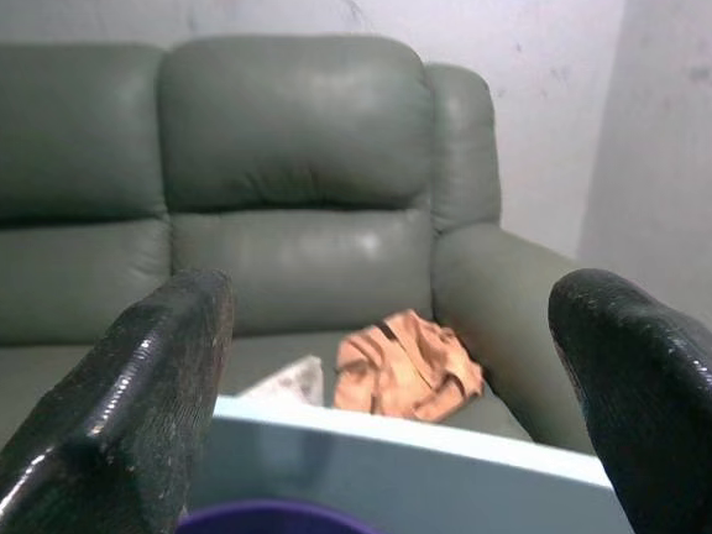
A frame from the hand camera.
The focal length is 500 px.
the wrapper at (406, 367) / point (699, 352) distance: 78.1 cm
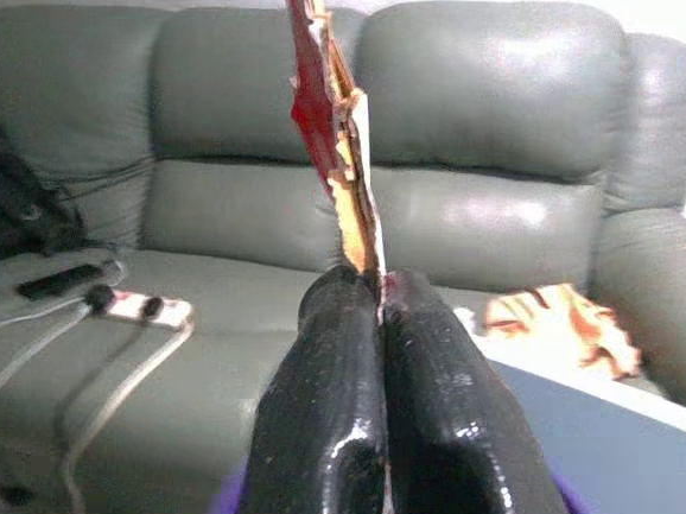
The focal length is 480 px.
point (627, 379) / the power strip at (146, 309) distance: 79.3 cm
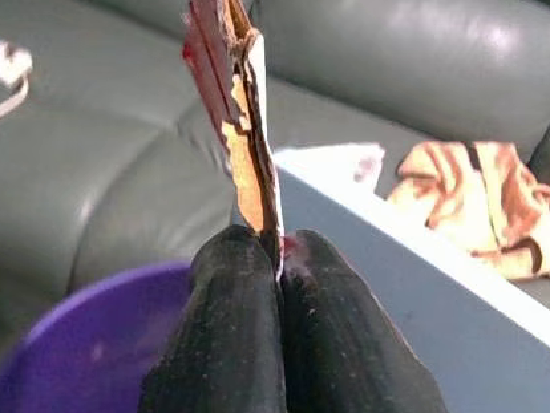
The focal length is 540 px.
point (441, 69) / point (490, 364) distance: 61.4 cm
